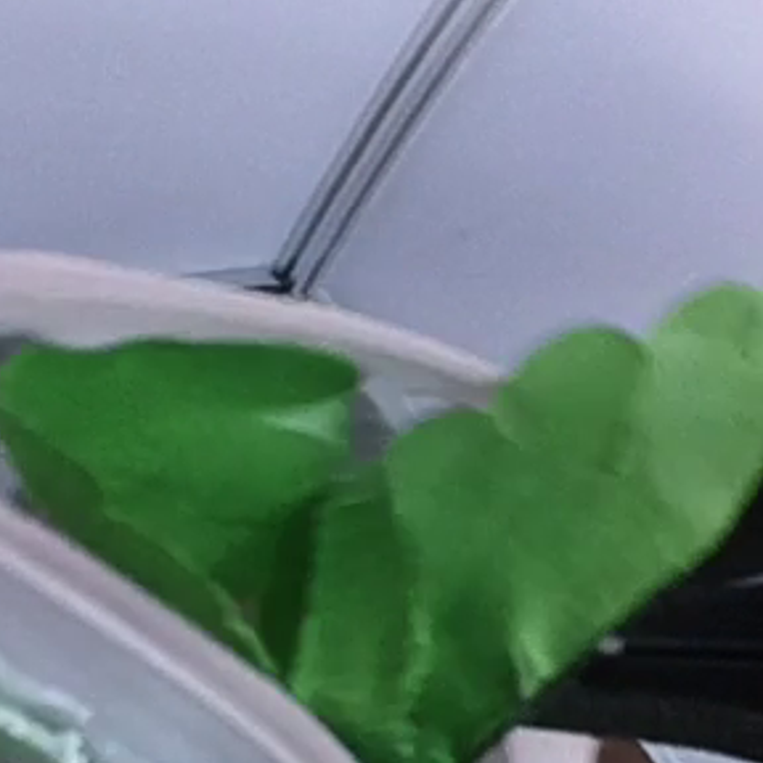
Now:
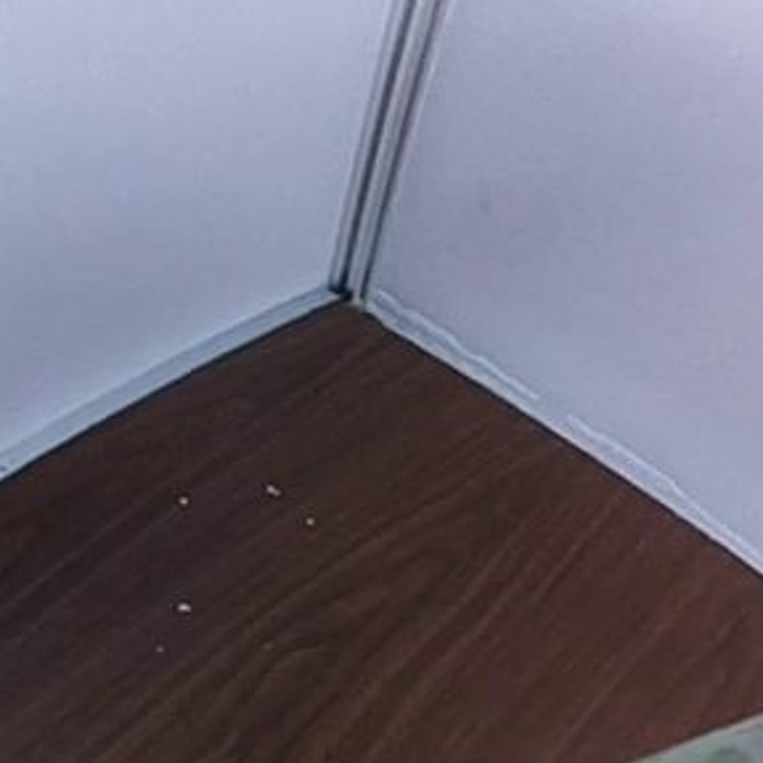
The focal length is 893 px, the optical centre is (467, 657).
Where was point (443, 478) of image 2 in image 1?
hidden
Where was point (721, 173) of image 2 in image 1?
[724, 284]
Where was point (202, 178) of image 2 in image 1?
[159, 110]
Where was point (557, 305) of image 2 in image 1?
[499, 372]
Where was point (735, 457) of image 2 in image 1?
hidden
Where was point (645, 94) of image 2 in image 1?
[670, 172]
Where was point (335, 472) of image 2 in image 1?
hidden
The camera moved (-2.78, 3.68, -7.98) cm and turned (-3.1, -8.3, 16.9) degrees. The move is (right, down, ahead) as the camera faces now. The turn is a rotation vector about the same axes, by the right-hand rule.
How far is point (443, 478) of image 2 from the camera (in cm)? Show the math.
In image 1: hidden, so can't triangulate
Depth by eye ~ 61.3 cm
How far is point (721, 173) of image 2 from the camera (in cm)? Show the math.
In image 1: (724, 284)
Lens distortion: too large to triangulate
Depth by eye ~ 54.2 cm
